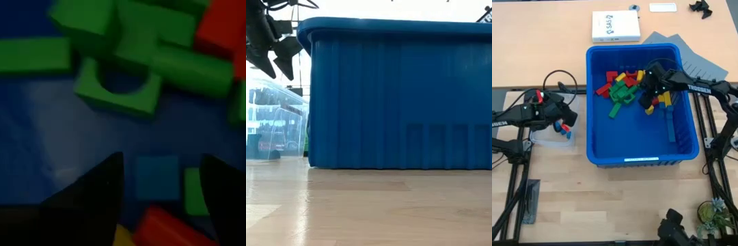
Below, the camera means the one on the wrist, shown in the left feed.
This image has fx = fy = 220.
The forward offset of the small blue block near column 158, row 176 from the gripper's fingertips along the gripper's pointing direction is 3 centimetres.
